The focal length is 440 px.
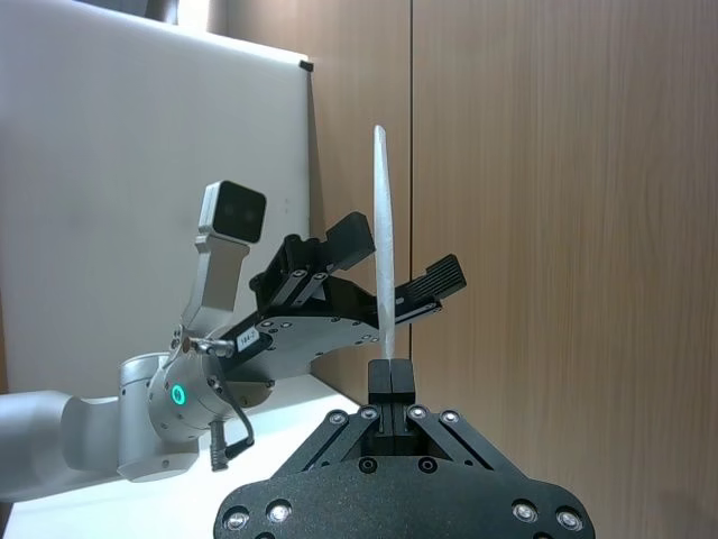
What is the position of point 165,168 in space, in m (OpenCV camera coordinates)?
(-0.352, -0.181, 0.789)

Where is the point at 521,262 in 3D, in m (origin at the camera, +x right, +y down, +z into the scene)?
(0.177, -0.008, 0.488)

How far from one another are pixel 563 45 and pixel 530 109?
0.065m

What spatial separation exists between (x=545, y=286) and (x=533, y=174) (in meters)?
0.120

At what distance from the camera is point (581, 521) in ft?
0.286

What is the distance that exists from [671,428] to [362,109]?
0.609m

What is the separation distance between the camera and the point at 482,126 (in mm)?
523

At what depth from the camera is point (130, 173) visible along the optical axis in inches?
30.00

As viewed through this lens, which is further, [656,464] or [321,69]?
[321,69]

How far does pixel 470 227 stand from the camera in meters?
0.550

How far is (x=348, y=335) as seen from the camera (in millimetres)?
251

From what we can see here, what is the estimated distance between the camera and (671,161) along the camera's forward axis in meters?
0.353

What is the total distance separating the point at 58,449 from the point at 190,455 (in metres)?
0.088

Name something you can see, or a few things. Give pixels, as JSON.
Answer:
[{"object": "straw", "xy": [381, 225]}]

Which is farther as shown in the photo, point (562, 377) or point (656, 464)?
point (562, 377)

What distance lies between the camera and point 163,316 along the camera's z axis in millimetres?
818

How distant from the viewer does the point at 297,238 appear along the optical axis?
187 mm

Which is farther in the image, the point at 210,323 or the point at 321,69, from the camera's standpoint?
the point at 321,69
